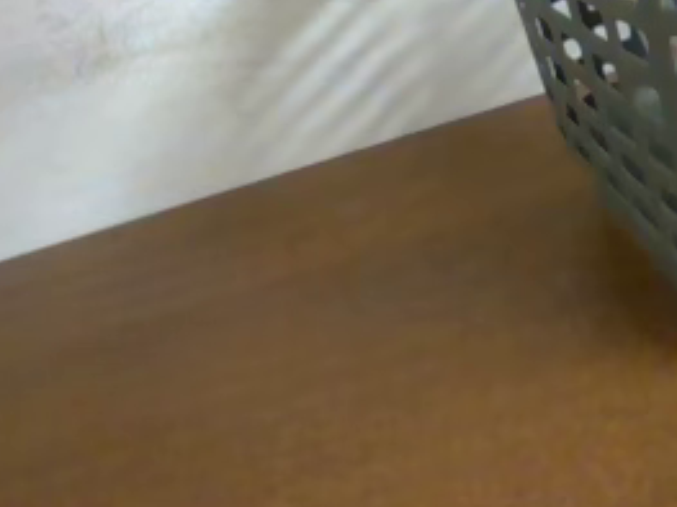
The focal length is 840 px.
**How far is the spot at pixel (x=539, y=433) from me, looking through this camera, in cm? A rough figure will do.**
34 centimetres.

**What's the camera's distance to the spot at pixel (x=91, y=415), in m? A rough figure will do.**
0.45 metres.

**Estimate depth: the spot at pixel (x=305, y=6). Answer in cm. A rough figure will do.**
58 centimetres.

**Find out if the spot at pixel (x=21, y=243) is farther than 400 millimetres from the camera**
Yes.

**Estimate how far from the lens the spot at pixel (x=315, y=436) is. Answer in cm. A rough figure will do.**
38 centimetres.

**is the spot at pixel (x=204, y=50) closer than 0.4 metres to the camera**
No.

